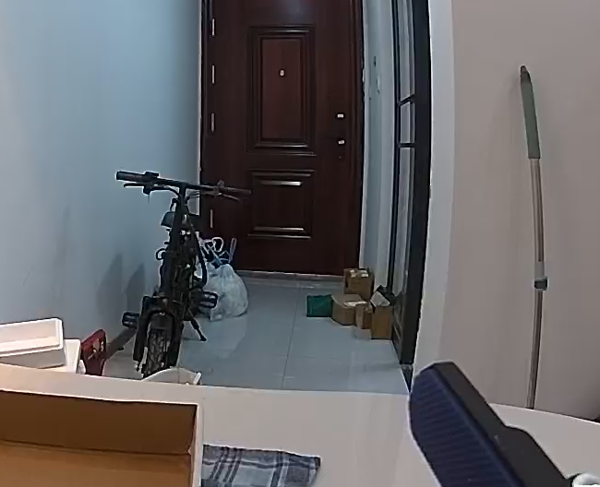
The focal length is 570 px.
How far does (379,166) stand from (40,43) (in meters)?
2.420

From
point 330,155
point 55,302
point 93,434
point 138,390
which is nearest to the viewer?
point 93,434

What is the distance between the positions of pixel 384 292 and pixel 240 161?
1616 millimetres

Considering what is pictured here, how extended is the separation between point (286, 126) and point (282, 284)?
115.8cm

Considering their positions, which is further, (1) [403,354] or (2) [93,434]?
(1) [403,354]

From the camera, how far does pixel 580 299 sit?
1471 mm

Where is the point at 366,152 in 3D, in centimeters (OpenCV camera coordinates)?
(49.0, -64.6, 407.7)

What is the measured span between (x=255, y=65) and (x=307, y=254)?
1470 mm

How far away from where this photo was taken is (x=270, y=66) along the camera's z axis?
409.6cm

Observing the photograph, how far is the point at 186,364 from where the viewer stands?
254.5cm

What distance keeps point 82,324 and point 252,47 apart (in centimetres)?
267.6

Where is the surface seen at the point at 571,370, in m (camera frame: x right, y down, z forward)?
(0.809, 0.370, 1.496)

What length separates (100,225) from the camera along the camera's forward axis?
7.636ft

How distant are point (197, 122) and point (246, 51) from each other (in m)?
0.659

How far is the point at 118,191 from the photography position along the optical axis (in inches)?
100.11

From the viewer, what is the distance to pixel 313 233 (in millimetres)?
4269

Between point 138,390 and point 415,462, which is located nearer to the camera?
point 415,462

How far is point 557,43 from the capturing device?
54.45 inches

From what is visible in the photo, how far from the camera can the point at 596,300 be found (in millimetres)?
1472

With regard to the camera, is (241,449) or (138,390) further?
(138,390)

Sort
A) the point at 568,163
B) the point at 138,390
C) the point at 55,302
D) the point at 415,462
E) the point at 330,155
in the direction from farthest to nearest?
the point at 330,155, the point at 55,302, the point at 568,163, the point at 138,390, the point at 415,462

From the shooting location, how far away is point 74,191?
79.99 inches

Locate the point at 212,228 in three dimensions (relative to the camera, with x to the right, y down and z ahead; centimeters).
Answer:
(-66.2, -11.5, 428.4)
